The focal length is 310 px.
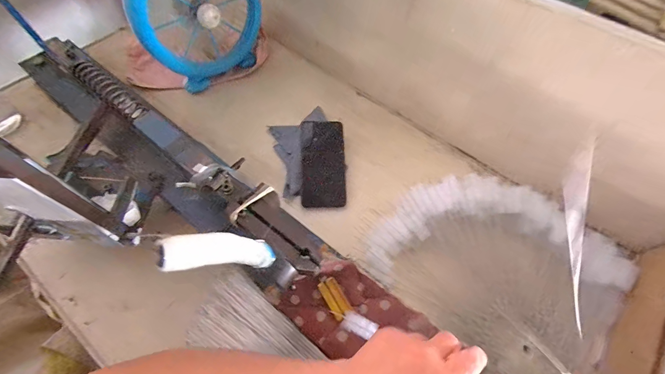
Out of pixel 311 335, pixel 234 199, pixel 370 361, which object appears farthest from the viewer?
pixel 311 335

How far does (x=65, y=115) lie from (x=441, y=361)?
743 mm

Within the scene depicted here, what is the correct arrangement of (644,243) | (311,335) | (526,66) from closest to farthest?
(311,335), (526,66), (644,243)

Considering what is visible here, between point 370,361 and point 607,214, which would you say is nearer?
point 370,361

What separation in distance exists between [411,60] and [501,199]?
0.27m

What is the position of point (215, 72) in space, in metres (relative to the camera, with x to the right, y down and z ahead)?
(-0.242, -0.237, 0.632)

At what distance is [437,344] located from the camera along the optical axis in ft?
0.91

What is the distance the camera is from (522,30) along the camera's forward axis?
388 mm

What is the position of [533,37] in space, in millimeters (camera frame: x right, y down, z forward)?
(257, -191, 386)

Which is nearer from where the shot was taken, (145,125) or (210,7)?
(145,125)

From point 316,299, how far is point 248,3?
0.56m

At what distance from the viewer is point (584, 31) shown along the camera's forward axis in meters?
0.35

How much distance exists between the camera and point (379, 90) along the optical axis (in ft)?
2.02

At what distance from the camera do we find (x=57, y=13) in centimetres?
75.2

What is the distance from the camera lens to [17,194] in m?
0.28

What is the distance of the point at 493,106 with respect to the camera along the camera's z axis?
0.48m

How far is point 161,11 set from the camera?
53.2cm

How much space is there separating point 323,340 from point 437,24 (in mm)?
467

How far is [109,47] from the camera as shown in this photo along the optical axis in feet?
2.30

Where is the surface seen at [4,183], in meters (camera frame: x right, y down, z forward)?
(-0.278, -0.003, 0.262)

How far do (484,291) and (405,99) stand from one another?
0.35 metres

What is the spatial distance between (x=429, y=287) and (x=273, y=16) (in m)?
0.59

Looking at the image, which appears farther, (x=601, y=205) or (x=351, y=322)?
(x=601, y=205)
